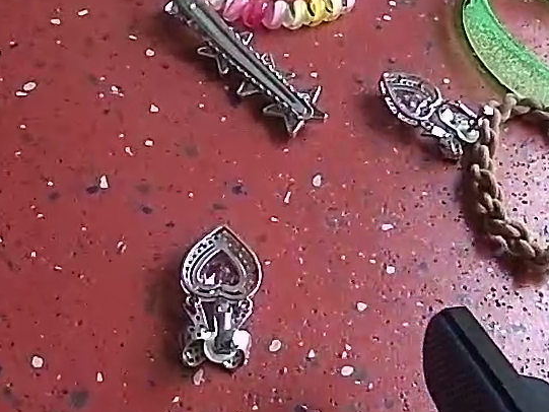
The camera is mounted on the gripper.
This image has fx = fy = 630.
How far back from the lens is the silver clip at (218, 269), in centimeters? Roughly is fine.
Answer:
14cm
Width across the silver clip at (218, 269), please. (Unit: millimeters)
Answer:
16mm
